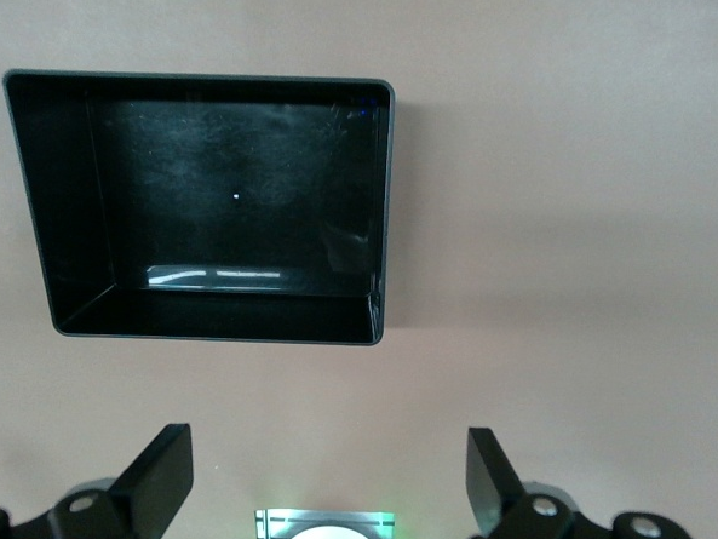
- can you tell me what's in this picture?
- an empty black plastic bin sits on a plain pale surface, with two dark gripper fingers poking in from the bottom of the view.
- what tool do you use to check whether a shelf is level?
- a spirit level
- Please compute the straight-line distance between the box at pixel [384, 206] and the spot at [170, 431].
- 0.31 m
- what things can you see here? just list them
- a black bin, two gripper fingers, a shiny metallic piece
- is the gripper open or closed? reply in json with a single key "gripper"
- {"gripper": "open"}
